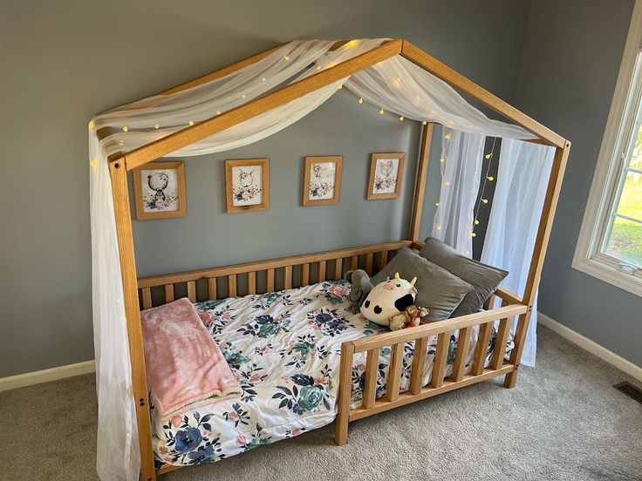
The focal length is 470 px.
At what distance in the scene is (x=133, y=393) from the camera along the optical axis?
1946 mm

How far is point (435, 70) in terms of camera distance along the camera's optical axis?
76.4 inches

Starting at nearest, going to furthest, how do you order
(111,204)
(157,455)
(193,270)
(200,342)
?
(111,204) → (157,455) → (200,342) → (193,270)

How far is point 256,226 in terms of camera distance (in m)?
3.12

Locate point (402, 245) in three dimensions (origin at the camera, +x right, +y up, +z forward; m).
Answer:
(0.61, -0.04, 3.57)

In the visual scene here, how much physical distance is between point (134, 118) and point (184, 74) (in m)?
0.48

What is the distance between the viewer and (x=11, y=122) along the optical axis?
2400 mm

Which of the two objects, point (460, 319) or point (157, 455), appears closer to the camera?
point (157, 455)

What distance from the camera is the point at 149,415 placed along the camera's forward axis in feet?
6.74

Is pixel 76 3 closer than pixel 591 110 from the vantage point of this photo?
Yes

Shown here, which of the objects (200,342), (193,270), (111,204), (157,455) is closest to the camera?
(111,204)

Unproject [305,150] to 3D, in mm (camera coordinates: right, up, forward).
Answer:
(-100, 589, 3092)

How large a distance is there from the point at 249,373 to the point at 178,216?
1.06m

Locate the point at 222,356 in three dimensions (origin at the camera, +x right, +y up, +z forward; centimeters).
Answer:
(-51, -60, 246)

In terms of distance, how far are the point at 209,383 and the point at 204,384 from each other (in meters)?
0.02

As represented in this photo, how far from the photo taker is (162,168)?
2.73 m

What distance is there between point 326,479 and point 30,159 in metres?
2.22

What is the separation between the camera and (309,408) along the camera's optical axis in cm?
233

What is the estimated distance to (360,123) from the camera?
3193mm

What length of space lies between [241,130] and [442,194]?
1610 millimetres

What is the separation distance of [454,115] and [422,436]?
69.5 inches

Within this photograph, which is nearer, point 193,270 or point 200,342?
point 200,342

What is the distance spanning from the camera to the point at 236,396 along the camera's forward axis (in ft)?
7.30
